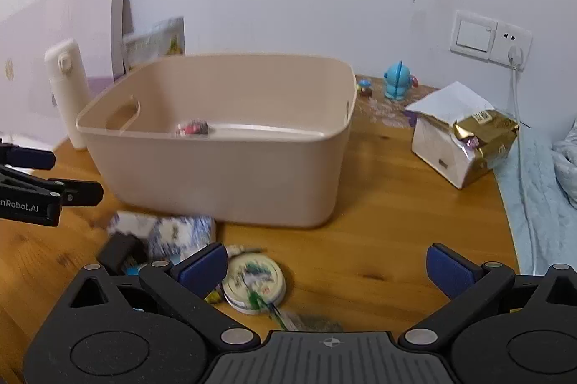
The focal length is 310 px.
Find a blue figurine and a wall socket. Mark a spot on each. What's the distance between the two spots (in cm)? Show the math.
Blue figurine: pixel (397, 77), depth ≈ 52.6 cm
Wall socket: pixel (509, 36), depth ≈ 51.4 cm
Gap across the image ≈ 26.6 cm
Depth gap = 52.6 − 51.4 = 1.2 cm
Total distance = √(gap across the image² + depth gap²) = √(26.6² + 1.2²) = 26.6 cm
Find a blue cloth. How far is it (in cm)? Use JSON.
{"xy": [571, 237], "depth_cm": 37.3}
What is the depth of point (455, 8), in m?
0.512
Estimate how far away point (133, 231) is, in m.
0.277
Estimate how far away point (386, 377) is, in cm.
4.6
